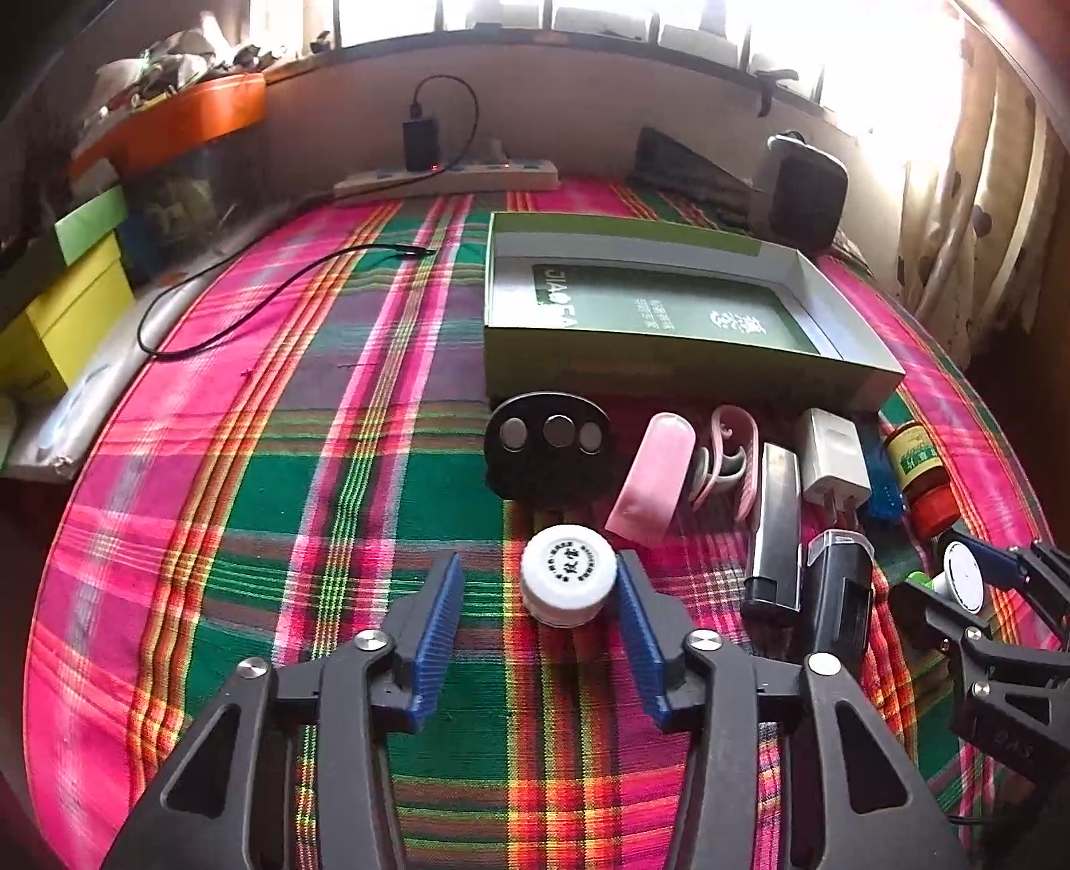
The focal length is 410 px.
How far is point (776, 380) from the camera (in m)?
0.169
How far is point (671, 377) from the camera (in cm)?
16.6
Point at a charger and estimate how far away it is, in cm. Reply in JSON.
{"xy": [834, 475], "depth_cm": 13.4}
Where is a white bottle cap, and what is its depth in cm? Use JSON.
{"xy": [566, 566], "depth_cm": 11.0}
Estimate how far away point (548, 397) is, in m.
0.140
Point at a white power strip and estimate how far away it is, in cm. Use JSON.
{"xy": [518, 173], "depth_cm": 37.3}
